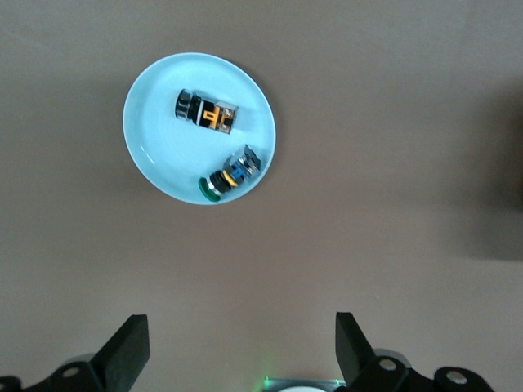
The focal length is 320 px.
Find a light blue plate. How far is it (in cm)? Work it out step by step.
Position in the image: (175, 151)
Edge pixels: (123, 128), (274, 128)
Apparent span = 274 - 123 = 151 px
Physical span ≈ 18.7 cm
Depth = focal length * physical span / apparent span = 320 * 18.7 / 151 = 39.6 cm
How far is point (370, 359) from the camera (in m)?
0.110
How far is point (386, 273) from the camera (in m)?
0.481
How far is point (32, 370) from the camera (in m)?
0.619
